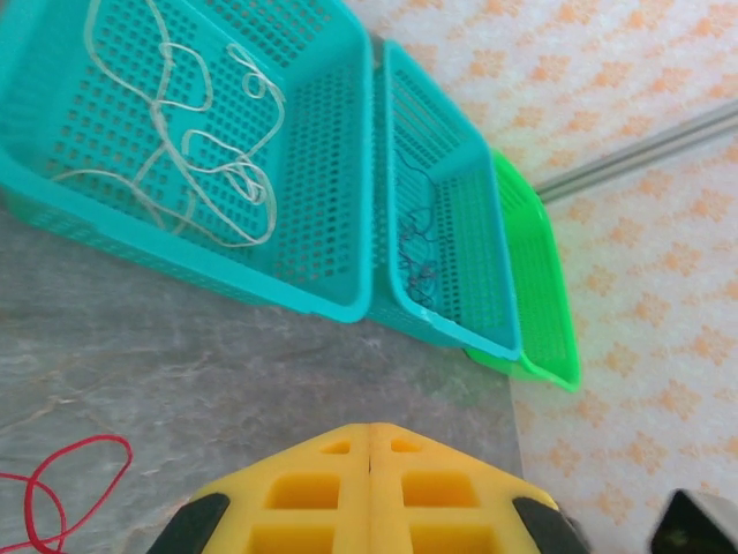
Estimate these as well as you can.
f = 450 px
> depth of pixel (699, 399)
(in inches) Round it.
26 in
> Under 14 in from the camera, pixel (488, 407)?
no
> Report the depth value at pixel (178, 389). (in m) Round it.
0.33 m
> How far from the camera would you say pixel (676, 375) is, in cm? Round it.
68 cm
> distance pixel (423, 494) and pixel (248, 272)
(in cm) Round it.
22 cm
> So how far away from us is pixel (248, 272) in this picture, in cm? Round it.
27 cm
